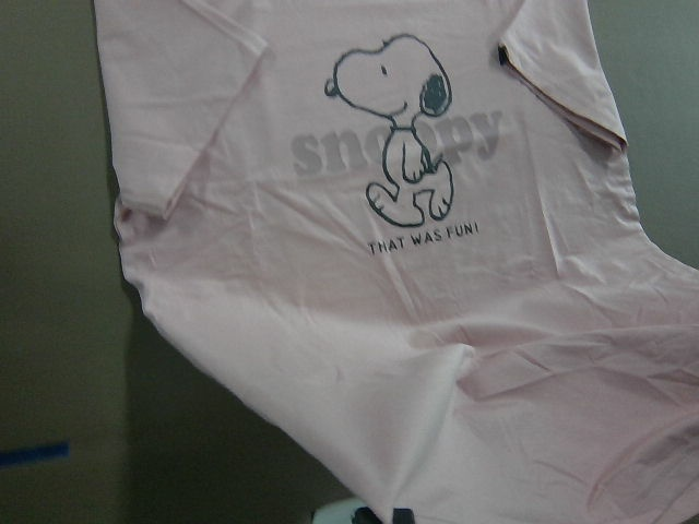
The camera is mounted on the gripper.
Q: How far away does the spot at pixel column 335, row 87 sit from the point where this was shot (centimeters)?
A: About 42.9 centimeters.
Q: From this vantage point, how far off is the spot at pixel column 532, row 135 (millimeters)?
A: About 483 millimeters.
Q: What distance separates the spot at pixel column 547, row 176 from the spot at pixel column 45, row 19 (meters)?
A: About 0.438 meters.
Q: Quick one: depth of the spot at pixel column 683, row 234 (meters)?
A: About 0.524 meters.
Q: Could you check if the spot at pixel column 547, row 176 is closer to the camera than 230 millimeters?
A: No.
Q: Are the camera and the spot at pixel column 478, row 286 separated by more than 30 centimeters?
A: Yes.
